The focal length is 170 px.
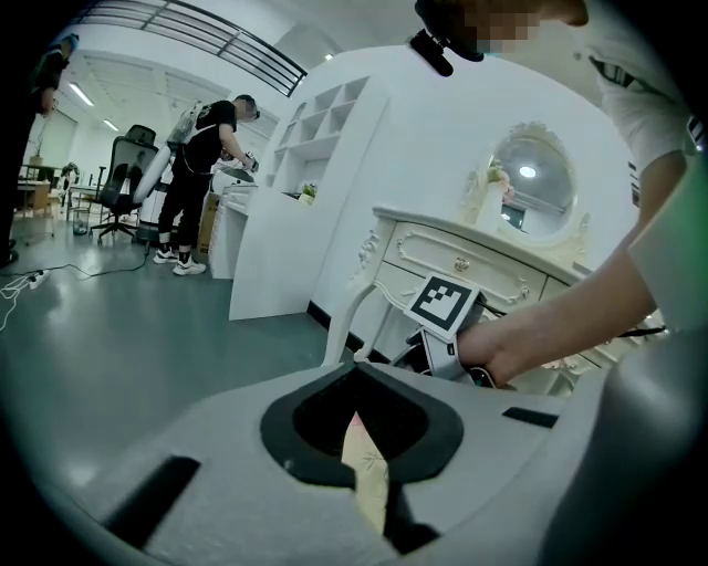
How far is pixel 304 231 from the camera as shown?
38.27 inches

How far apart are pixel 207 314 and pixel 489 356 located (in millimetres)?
1155

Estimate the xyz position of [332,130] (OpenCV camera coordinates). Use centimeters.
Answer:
(-15.9, -114.1, 102.0)

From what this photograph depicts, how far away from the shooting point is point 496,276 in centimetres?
30.4

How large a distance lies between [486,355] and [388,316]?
78.8cm

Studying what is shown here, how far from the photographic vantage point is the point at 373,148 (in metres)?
0.987

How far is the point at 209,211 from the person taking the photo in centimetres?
134.2

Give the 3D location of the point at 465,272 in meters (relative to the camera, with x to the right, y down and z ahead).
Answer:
(0.252, -0.017, 0.335)

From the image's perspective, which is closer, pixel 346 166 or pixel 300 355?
pixel 300 355

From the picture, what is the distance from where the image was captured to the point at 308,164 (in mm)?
1384

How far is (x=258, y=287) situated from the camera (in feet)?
2.912

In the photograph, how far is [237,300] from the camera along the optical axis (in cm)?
81.2

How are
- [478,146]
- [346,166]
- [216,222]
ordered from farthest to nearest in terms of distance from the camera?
[216,222], [346,166], [478,146]

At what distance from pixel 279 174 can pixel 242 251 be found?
0.964 meters

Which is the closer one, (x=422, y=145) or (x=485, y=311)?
(x=485, y=311)

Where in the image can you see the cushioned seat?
[366, 474]

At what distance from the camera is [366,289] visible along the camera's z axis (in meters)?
0.502

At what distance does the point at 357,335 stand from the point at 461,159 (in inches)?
46.26
